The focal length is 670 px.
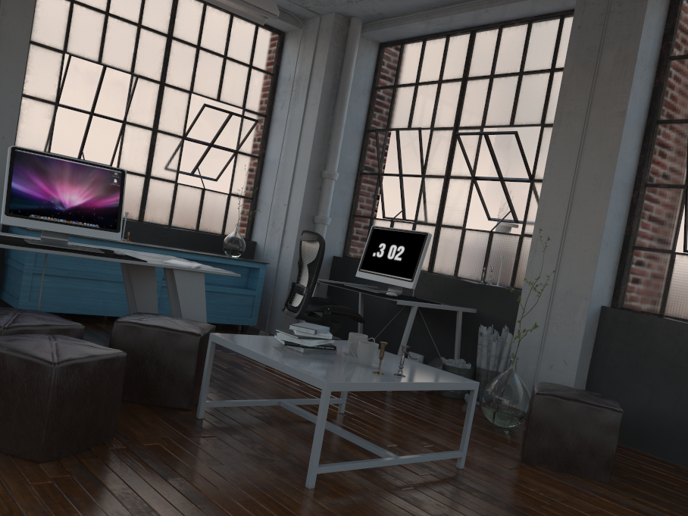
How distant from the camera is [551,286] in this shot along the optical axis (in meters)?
4.88

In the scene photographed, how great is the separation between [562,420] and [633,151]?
2173mm

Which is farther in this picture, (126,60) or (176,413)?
(126,60)

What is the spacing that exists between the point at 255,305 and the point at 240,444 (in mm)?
3562

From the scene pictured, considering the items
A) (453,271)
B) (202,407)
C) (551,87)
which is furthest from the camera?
(453,271)

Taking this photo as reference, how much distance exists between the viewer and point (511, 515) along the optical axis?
9.16 ft

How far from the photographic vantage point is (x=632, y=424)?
14.6ft

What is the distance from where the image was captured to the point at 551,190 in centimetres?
498

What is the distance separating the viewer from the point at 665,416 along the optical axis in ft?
14.1

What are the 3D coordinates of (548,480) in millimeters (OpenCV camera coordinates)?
(1048, 1139, 3398)

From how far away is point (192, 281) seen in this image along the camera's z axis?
4434 millimetres

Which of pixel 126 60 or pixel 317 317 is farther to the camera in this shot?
pixel 126 60

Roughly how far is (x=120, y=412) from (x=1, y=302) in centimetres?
302

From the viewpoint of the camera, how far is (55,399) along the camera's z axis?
8.19 ft

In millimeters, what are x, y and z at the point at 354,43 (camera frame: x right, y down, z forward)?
(109, -2123, 6747)

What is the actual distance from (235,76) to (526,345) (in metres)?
4.10

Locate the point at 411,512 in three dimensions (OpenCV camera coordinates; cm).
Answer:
(27, 101, 263)

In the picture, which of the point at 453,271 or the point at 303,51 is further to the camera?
the point at 303,51

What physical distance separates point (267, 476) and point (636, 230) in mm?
3325

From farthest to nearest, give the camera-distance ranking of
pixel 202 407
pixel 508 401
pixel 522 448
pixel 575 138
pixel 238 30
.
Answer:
pixel 238 30
pixel 575 138
pixel 508 401
pixel 522 448
pixel 202 407

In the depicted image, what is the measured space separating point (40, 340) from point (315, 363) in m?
1.17

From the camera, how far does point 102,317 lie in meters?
6.10

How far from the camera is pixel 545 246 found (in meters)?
4.49
